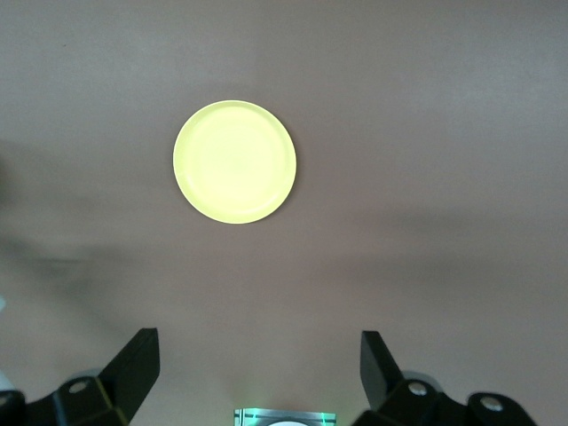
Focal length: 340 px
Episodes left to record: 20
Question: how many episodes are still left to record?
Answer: There are 20 episodes left to record.

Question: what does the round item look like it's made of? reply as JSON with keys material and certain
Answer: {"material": "plastic", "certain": false}

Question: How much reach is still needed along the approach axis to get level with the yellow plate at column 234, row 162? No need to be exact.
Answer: 38 centimeters

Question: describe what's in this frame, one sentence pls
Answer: A round pale yellow plate sits on a plain greyish surface, with two black gripper fingers reaching in from the bottom corners and part of a teal-lit device at the bottom edge.

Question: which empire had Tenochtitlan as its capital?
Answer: The Aztec Empire

